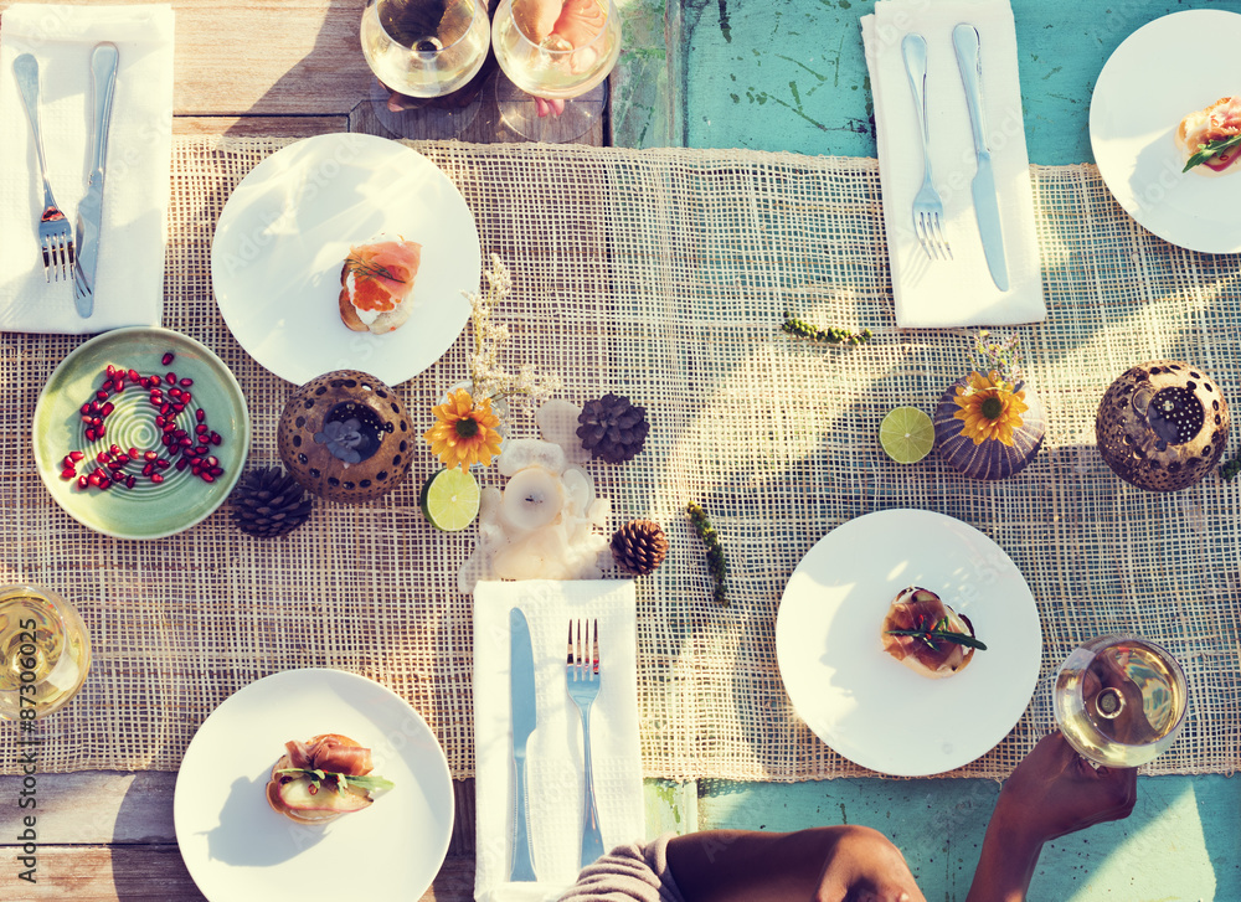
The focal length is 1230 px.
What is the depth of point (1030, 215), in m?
1.027
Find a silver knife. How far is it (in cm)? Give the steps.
Location: (96, 185)
Edge pixels: (83, 317), (108, 41)
Span in pixels = √((108 − 83)² + (317 − 41)²) = 277 px
Real span ≈ 21.8 cm
Depth = focal length × real span ÷ span in pixels = 1230 × 21.8 ÷ 277 = 96.8 cm
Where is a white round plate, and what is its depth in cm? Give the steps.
Location: (313, 251)
Edge pixels: (211, 278), (477, 231)
Span in pixels = √((477 − 211)² + (278 − 231)²) = 270 px
Real span ≈ 21.2 cm
Depth = focal length × real span ÷ span in pixels = 1230 × 21.2 ÷ 270 = 96.6 cm
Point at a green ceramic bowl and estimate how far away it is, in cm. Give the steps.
Location: (139, 433)
Edge pixels: (65, 508), (214, 354)
Span in pixels = √((214 − 65)² + (508 − 354)²) = 214 px
Real span ≈ 16.5 cm
Depth = focal length × real span ÷ span in pixels = 1230 × 16.5 ÷ 214 = 94.8 cm
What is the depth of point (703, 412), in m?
1.013
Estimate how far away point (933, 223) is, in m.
1.021
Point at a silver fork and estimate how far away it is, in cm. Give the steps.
Location: (585, 697)
Edge pixels: (580, 620), (590, 864)
Span in pixels = √((590 − 580)² + (864 − 620)²) = 244 px
Real span ≈ 18.9 cm
Depth = focal length × real span ÷ span in pixels = 1230 × 18.9 ÷ 244 = 95.3 cm
